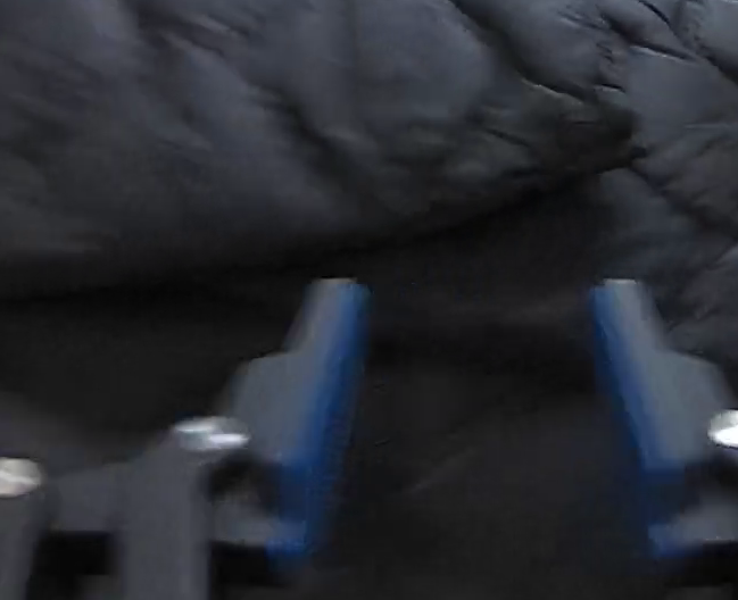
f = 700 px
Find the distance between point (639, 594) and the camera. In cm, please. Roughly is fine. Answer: 17 centimetres
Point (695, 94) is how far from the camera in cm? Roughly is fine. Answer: 23 centimetres
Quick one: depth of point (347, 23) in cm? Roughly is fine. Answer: 22 centimetres
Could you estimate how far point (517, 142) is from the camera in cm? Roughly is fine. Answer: 21 centimetres
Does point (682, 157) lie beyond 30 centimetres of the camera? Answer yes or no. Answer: no
